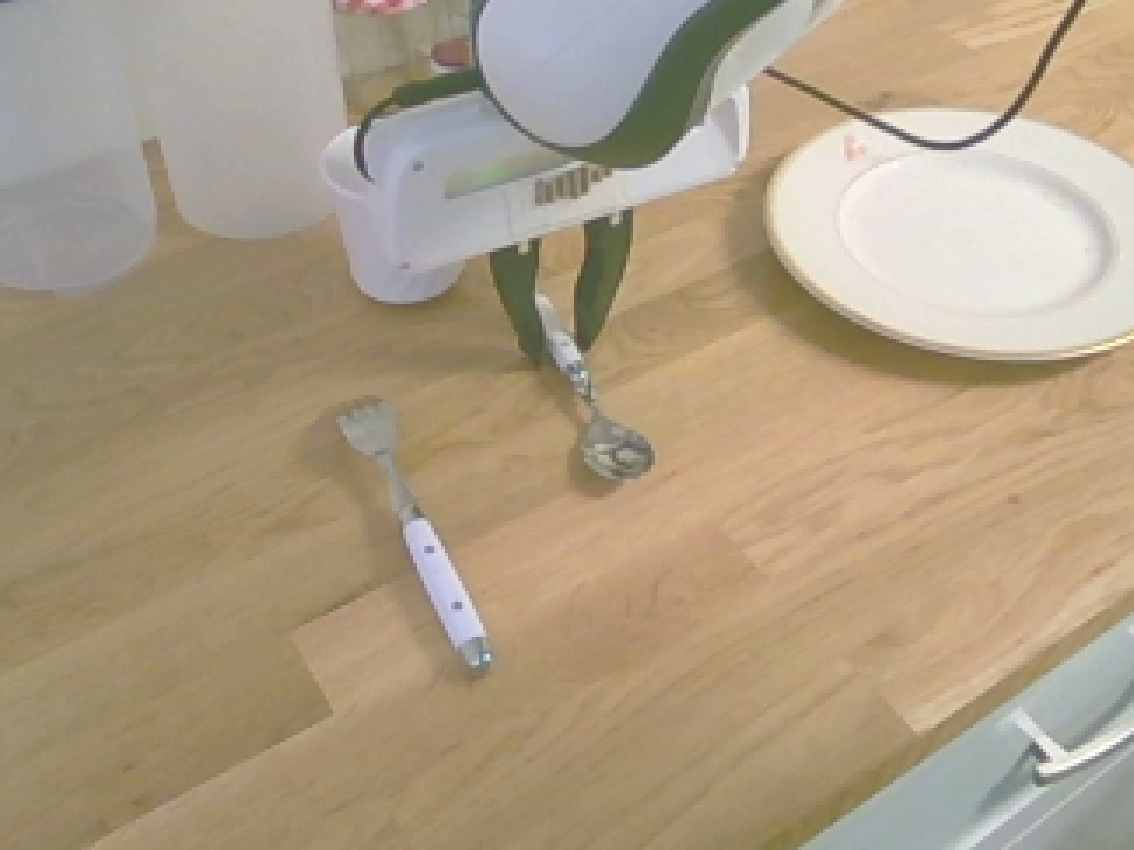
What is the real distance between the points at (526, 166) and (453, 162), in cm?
4.1
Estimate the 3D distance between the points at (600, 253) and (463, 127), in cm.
12.8
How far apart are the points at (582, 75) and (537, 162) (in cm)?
19.7
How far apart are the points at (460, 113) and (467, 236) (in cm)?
6.4
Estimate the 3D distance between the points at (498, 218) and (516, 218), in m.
0.01
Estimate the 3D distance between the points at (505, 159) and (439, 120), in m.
0.04
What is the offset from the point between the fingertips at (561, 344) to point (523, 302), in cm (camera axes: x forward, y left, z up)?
-4.9, 1.8, 2.6
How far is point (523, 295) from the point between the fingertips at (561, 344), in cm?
6.2
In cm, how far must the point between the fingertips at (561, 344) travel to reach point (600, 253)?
7.0
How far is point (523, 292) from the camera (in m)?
0.72
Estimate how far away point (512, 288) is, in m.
0.71
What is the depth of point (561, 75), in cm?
47.3
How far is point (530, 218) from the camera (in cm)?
67.9
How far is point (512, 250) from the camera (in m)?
0.70
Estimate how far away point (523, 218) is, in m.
0.68
